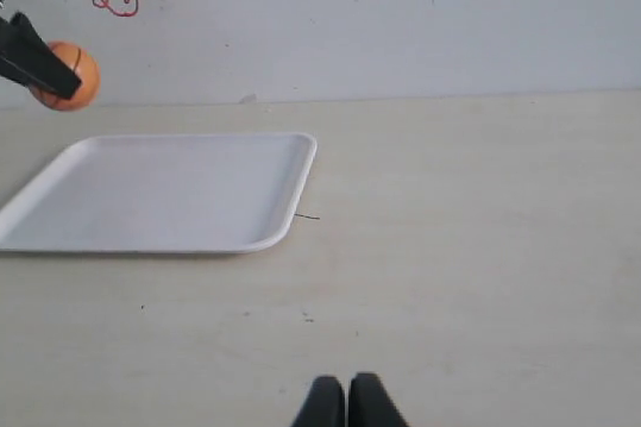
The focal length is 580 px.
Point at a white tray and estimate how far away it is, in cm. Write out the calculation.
Location: (148, 189)
Edge pixels: (17, 192), (301, 192)
Span in the image = 301 - 17 = 284 px
Actual span ≈ 25.5 cm
Depth = focal length × actual span / span in the image = 580 × 25.5 / 284 = 52.1 cm
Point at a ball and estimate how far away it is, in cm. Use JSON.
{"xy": [85, 76], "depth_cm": 44.9}
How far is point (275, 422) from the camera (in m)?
0.314
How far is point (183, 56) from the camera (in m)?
0.661
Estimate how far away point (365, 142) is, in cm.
57.8
